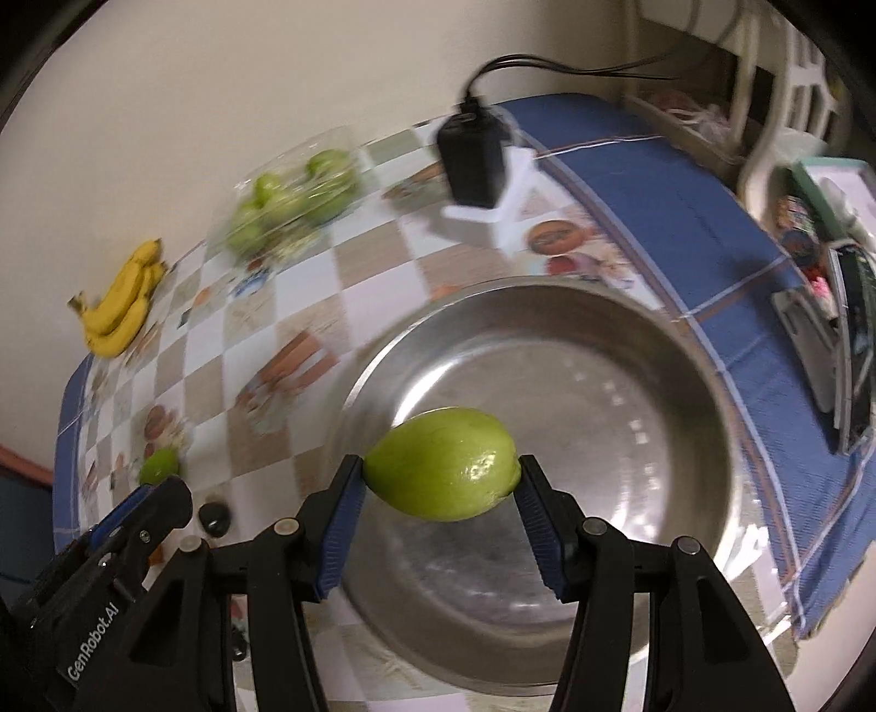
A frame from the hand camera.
1. Sorting the green fruit near (x=448, y=463) and the black adapter by pixel row counted from the top, largest first, which ends up first in the list: the green fruit near (x=448, y=463) or the black adapter?
the green fruit
2. If the true camera distance of the green fruit near (x=448, y=463) were mistakenly recorded as the distance of the black adapter, would the recorded value for the black adapter be too high or too low?
too low
